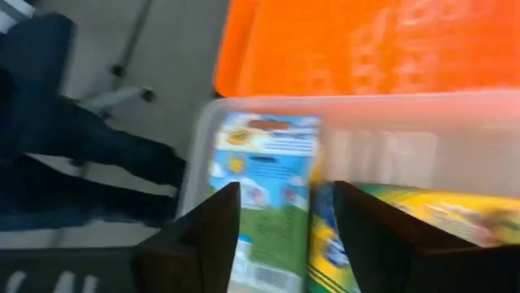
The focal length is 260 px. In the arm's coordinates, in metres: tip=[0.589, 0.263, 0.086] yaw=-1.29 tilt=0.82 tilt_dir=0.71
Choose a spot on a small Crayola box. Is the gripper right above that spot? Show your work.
Small Crayola box: pixel (479, 218)
Where the gripper would land: (319, 207)
Gap right in the picture ≈ 0.079 m
Gap up in the picture ≈ -0.009 m
Picture right, in the arm's axes = (cos(yaw), sin(yaw)) = (cos(-1.29), sin(-1.29)) = (0.277, -0.961)
Picture up, in the arm's axes = (-sin(yaw), cos(yaw)) = (0.961, 0.277)
Move = gap right * picture right + gap up * picture up = 0.079 * (0.277, -0.961) + (-0.009) * (0.961, 0.277) = (0.013, -0.078) m
New position = tip + move = (0.589, 0.263) + (0.013, -0.078) = (0.602, 0.185) m
Length of the move = sqrt(0.013^2 + (-0.078)^2) = 0.079 m
Lined up (within 0.02 m)? 0.079 >= 0.02, so no
